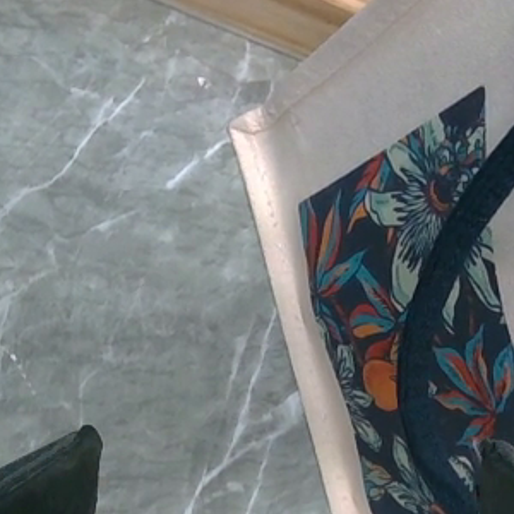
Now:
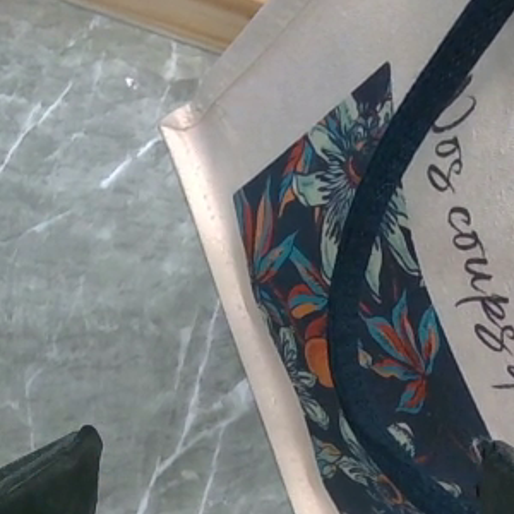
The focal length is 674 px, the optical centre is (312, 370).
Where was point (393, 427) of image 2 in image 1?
[452, 460]
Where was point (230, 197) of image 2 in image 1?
[295, 206]
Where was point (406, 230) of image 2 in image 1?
[490, 264]
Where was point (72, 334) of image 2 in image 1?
[129, 337]
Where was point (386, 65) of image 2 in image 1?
[480, 89]
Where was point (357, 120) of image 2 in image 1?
[443, 143]
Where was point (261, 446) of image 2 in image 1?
[308, 461]
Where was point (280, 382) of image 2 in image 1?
[332, 399]
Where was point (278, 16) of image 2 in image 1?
[367, 28]
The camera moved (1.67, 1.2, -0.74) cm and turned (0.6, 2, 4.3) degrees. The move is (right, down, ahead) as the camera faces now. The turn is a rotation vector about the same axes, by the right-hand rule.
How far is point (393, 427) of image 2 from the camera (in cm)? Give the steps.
Same point in image 1: (452, 460)
Lens distortion: small
Corrected for the turn = (452, 460) rotated by (-0.6, -2, -4.3) degrees = (434, 457)
Disparity in x = 434 − 393 = 41 px
Pixels from centre = 434 − 312 = 122 px
Depth = (focal length × move right − pixels from centre × move ahead) / disparity = (674 × 1.67 − 122 × (-0.74)) / 41 = (1125.58 − (-90.28)) / 41 = 1215.86 / 41 = 29.7 cm
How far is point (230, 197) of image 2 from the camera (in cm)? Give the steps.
Same point in image 1: (295, 206)
Lens distortion: small
Corrected for the turn = (295, 206) rotated by (-0.6, -2, -4.3) degrees = (260, 216)
Disparity in x = 260 − 230 = 30 px
Pixels from centre = 260 − 312 = -52 px
Depth = (focal length × move right − pixels from centre × move ahead) / disparity = (674 × 1.67 − (-52) × (-0.74)) / 30 = (1125.58 − 38.48) / 30 = 1087.1 / 30 = 36.2 cm
